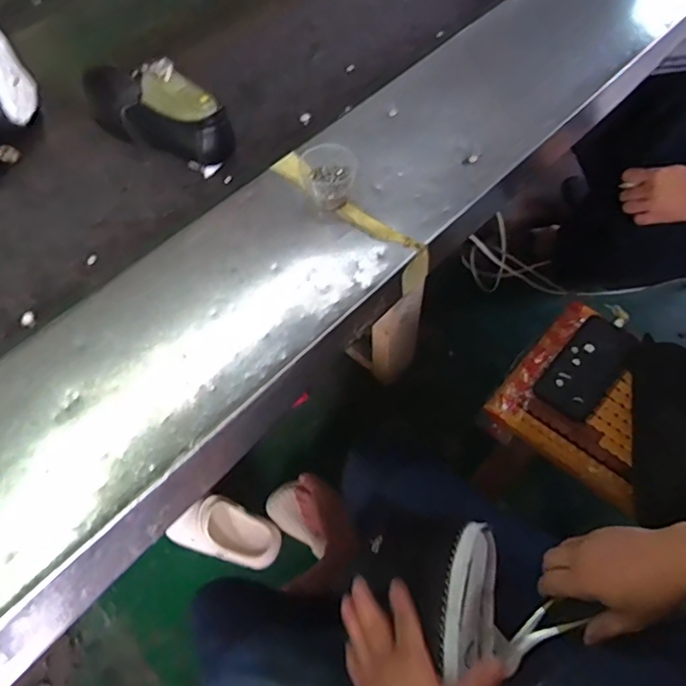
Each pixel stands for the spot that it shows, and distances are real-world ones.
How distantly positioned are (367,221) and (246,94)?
326 mm

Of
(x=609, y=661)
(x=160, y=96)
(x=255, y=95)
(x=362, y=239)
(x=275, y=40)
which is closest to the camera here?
(x=609, y=661)

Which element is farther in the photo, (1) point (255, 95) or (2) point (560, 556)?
(1) point (255, 95)

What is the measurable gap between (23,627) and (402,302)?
750 millimetres

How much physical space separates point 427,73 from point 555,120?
18.3 cm

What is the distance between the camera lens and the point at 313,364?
1.34 metres

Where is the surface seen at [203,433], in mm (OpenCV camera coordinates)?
(-129, 84, 508)

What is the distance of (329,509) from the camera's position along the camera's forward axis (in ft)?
3.49

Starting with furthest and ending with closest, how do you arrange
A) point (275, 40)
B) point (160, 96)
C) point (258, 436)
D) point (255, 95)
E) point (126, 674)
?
point (258, 436) > point (126, 674) > point (275, 40) > point (255, 95) > point (160, 96)

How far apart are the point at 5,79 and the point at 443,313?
94.7cm

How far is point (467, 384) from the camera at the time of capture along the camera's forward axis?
4.338ft

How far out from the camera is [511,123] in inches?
28.73

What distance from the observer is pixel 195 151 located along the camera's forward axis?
0.72m

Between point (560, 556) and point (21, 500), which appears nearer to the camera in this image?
point (21, 500)

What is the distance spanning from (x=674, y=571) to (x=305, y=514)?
0.72 m

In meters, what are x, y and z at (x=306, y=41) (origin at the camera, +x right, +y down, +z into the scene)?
(-0.059, -0.489, 0.889)

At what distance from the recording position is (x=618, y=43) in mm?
799

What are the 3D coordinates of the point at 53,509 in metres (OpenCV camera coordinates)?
(-0.255, 0.147, 0.482)

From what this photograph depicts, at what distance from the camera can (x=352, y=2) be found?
37.21 inches

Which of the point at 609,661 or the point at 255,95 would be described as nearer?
the point at 609,661

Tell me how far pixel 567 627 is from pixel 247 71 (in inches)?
32.65

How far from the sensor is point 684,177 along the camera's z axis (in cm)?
87.0

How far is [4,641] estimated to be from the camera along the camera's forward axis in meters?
0.43
